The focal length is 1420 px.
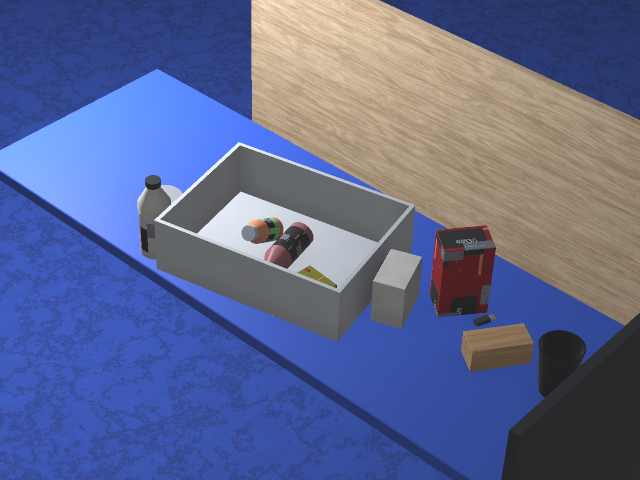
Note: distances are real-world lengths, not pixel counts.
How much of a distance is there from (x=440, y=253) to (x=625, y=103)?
203.3 centimetres

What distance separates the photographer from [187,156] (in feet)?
9.960

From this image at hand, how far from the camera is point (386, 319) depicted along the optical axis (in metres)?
2.628

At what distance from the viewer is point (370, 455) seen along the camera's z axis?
3.255m

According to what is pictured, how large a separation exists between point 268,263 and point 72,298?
1.204m

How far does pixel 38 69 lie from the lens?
14.736 ft

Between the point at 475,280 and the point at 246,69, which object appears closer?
the point at 475,280

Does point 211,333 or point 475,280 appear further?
point 211,333

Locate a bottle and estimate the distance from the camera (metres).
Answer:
[290,245], 2.728 metres

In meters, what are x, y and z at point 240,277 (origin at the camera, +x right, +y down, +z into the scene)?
(-0.148, 0.070, 2.634)

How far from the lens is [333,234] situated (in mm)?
2837

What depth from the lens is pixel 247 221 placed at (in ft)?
9.390

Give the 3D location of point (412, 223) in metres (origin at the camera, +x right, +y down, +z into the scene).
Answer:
(0.179, -0.032, 2.749)

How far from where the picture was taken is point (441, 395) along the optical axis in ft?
8.194

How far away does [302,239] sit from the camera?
9.032 feet

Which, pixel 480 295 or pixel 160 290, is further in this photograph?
pixel 160 290

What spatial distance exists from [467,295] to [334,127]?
0.959m

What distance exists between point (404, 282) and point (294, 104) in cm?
107.2
